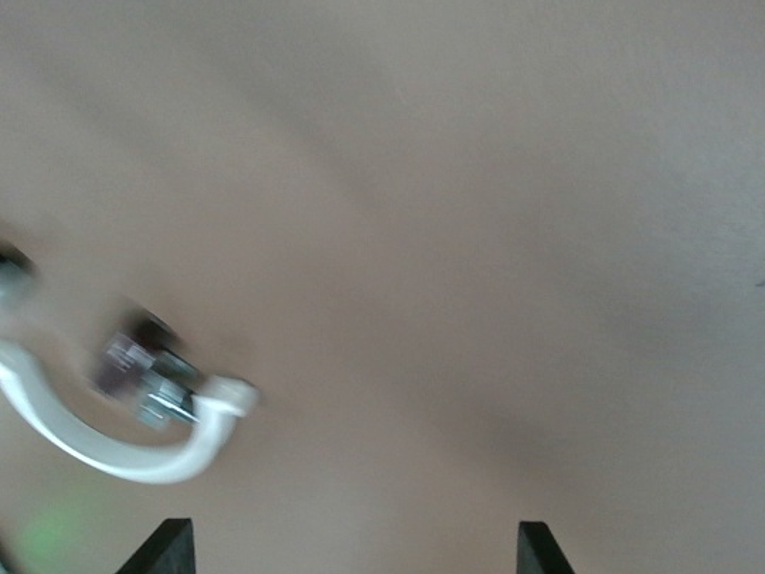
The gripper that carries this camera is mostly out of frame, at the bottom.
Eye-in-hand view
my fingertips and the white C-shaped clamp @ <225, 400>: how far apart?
0.218 m.
